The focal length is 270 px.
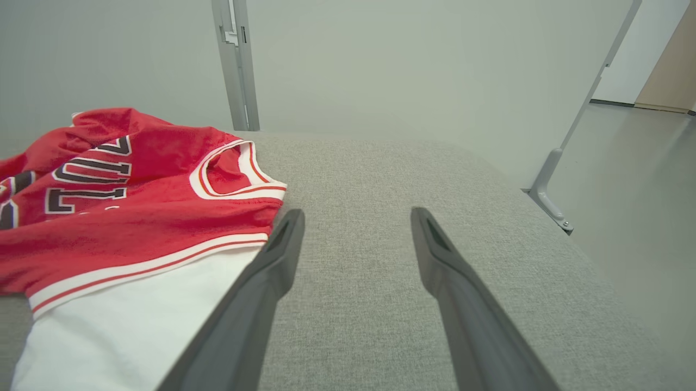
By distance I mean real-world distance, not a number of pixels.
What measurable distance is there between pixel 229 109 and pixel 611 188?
2.366 meters

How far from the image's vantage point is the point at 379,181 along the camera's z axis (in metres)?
0.344

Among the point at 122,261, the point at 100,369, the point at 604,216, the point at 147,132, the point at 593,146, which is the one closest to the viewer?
the point at 100,369

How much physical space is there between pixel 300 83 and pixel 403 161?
1.392 feet

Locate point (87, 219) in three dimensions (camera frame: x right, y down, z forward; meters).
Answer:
(-0.196, 0.019, 0.195)

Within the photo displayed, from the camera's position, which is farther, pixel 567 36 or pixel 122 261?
pixel 567 36

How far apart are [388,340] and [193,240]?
0.168 metres

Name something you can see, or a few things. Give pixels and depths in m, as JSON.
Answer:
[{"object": "jersey", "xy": [109, 206], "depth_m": 0.218}]

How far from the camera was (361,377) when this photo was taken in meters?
0.169

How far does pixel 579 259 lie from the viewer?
272mm

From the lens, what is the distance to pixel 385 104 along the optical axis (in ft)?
2.411

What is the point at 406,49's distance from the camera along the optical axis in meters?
0.663

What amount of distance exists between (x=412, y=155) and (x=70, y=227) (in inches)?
15.55

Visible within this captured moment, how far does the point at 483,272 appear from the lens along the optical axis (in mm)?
242

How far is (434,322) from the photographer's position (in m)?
0.200

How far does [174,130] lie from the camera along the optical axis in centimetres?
27.0

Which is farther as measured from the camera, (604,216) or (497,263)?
(604,216)

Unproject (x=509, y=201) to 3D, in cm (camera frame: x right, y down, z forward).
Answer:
(21.1, 0.9, 34.3)
